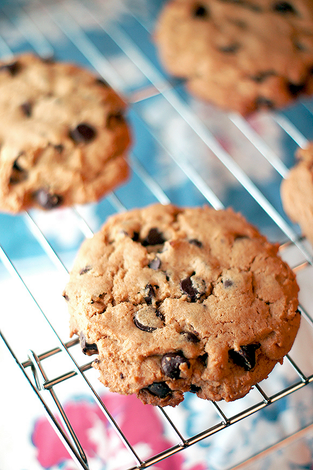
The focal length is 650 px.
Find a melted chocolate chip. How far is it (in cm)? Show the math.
Position in the image: (244, 356)
Edge pixels: (232, 360), (260, 346)
Size in pixels = sqrt((260 - 232)^2 + (360 - 346)^2) = 31 px
Real size ≈ 1.1 cm
Depth = focal length * real size / size in pixels = 650 * 1.1 / 31 = 23.1 cm
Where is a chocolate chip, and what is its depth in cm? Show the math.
Position in the image: (148, 319)
Edge pixels: (133, 315), (163, 323)
Size in pixels = sqrt((163 - 133)^2 + (323 - 315)^2) = 31 px
Real size ≈ 1.1 cm
Depth = focal length * real size / size in pixels = 650 * 1.1 / 31 = 23.1 cm
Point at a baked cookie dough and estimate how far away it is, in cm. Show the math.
Position in the image: (182, 304)
Edge pixels: (64, 289), (299, 320)
Size in pixels = sqrt((299 - 64)^2 + (320 - 289)^2) = 237 px
Real size ≈ 8.6 cm
Depth = focal length * real size / size in pixels = 650 * 8.6 / 237 = 23.6 cm
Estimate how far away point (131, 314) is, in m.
0.23
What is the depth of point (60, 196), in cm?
27.1
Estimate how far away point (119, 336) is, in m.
0.23
